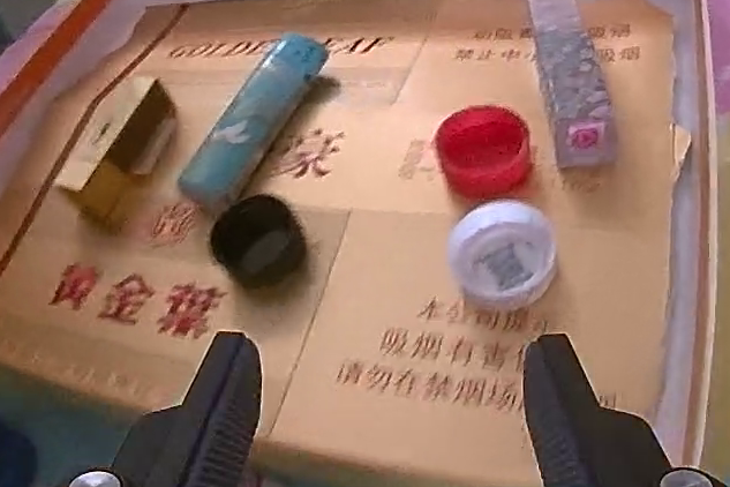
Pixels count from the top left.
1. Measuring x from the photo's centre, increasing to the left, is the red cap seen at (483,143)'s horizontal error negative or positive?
negative
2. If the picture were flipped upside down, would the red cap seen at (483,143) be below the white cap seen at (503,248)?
yes
